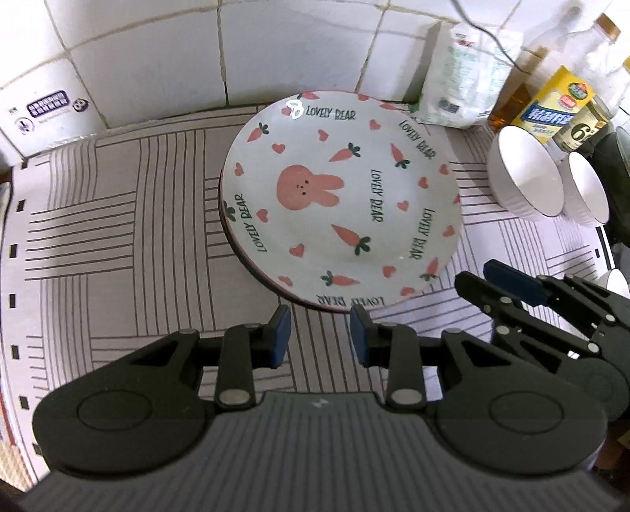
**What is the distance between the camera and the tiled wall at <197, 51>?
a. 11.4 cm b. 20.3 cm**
b

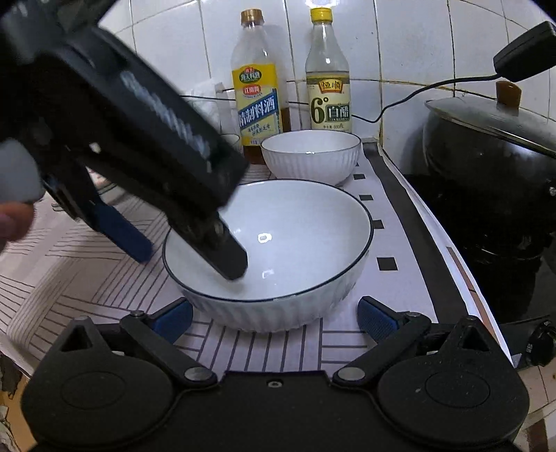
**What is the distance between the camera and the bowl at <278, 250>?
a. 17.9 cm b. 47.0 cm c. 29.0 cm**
a

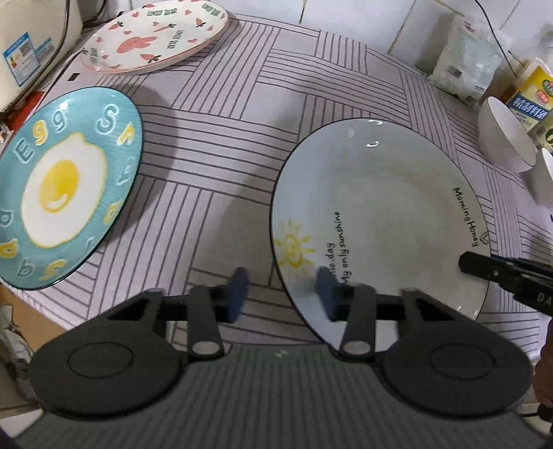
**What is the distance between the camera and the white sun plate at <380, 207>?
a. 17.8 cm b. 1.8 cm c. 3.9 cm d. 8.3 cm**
a

